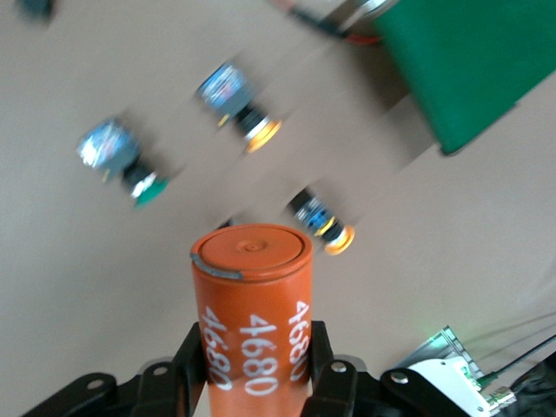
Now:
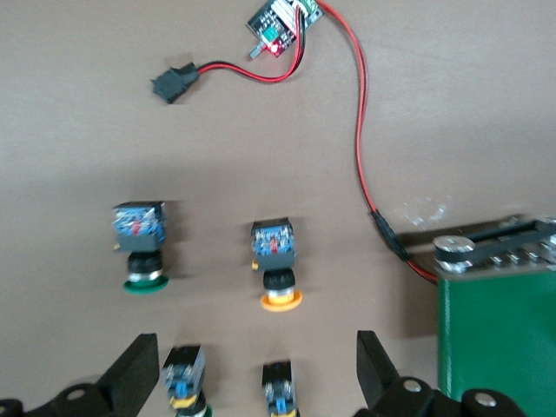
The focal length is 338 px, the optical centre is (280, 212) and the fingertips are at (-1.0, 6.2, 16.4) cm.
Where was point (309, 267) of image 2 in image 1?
[271, 96]
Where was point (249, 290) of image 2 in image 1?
[236, 149]
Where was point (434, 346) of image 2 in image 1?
[413, 102]
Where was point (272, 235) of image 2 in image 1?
[218, 81]
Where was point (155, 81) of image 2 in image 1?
out of view
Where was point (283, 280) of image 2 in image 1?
[254, 115]
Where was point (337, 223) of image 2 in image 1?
[269, 41]
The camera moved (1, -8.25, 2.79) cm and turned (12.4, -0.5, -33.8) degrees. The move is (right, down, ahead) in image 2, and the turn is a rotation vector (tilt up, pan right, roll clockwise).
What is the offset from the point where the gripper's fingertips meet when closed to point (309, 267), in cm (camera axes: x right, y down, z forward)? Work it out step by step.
In image 1: (271, 96)
Lens distortion: small
With the camera's turn undone = (271, 96) rotated by (-12.4, 0.5, 33.8) degrees = (317, 184)
Disparity in y = 184 - 267 = -83 px
Pixels from centre = 184 - 212 = -28 px
Depth = (focal length · move down - pixels from centre · move ahead) / disparity = (338 · (-8.25) - (-28) · 2.79) / (-83) = (-2788.5 - (-78.12)) / (-83) = -2710.38 / (-83) = 32.7 cm
Right of the camera = (x - centre x) · depth / focal length = (309 - 280) · 32.7 / 338 = 2.8 cm
Down from the camera = (y - centre y) · depth / focal length = (267 - 212) · 32.7 / 338 = 5.3 cm
Offset = (right, down, depth) - fingertips = (2.8, 5.3, 32.7) - (-1.0, 6.2, 16.4) = (3.8, -0.9, 16.3) cm
Between the fingers? no
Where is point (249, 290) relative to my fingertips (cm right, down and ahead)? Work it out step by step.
In image 1: (236, 149)
Lens distortion: small
With the camera's turn undone = (236, 149) rotated by (-12.4, 0.5, 33.8) degrees = (261, 206)
Disparity in y = 206 - 290 = -84 px
Pixels from centre = 206 - 212 = -6 px
Depth = (focal length · move down - pixels from centre · move ahead) / disparity = (338 · (-8.25) - (-6) · 2.79) / (-84) = (-2788.5 - (-16.74)) / (-84) = -2771.76 / (-84) = 33.0 cm
Right of the camera = (x - centre x) · depth / focal length = (249 - 280) · 33.0 / 338 = -3.0 cm
Down from the camera = (y - centre y) · depth / focal length = (290 - 212) · 33.0 / 338 = 7.6 cm
Offset = (right, down, depth) - fingertips = (-3.0, 7.6, 33.0) - (-1.0, 6.2, 16.4) = (-2.0, 1.4, 16.6) cm
Between the fingers? no
